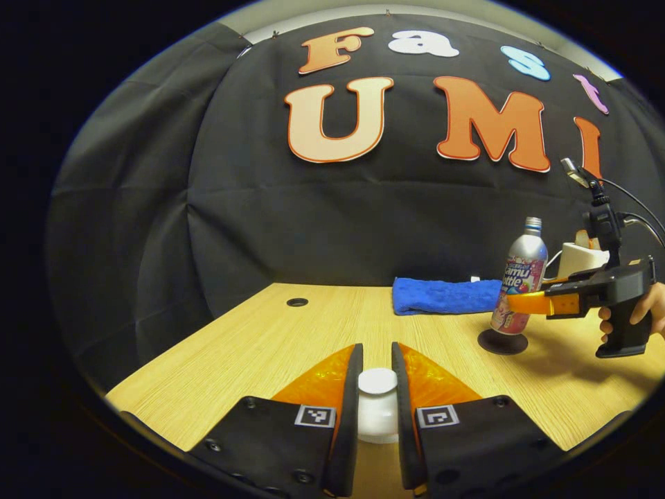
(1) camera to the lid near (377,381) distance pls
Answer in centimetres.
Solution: 9.3 centimetres
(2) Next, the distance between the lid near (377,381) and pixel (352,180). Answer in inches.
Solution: 21.5 inches
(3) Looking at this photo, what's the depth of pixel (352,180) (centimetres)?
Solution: 55.8 centimetres
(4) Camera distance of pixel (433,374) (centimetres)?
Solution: 8.9 centimetres
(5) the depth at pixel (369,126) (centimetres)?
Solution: 50.1 centimetres
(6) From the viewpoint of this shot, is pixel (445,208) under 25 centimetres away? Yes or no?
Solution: no
